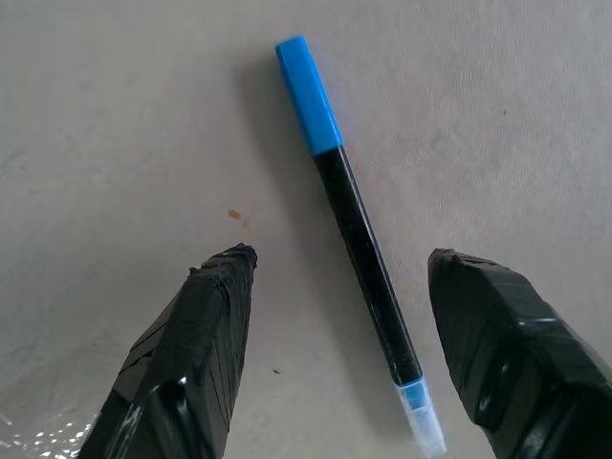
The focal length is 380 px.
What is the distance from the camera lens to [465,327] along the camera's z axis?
0.263ft

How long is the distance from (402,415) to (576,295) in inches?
2.69

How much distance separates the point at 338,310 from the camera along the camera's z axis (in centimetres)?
12.3

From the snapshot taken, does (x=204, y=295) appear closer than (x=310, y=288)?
Yes

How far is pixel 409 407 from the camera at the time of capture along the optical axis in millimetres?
127

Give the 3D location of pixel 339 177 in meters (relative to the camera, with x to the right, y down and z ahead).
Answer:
(0.011, -0.015, 0.112)

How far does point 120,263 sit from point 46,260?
0.090 feet

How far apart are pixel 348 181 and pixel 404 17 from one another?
48 millimetres

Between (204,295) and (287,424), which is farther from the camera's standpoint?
(287,424)

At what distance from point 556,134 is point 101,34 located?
13.6 cm

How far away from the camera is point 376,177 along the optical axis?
4.46 inches

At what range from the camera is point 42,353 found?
0.14m

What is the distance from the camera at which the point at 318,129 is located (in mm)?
109

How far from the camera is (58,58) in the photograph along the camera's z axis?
0.372 ft

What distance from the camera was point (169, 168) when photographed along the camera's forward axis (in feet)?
0.39

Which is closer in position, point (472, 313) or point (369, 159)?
point (472, 313)

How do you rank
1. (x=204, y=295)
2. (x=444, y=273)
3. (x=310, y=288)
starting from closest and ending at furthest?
(x=204, y=295), (x=444, y=273), (x=310, y=288)

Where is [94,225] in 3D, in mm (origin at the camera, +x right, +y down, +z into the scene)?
(-69, -1, 125)

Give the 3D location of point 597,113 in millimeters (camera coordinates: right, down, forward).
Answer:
(83, -33, 105)

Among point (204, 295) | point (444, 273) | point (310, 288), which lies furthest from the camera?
point (310, 288)

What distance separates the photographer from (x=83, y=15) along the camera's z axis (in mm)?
110

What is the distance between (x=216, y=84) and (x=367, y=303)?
0.08 m

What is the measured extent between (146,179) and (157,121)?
1.8 centimetres
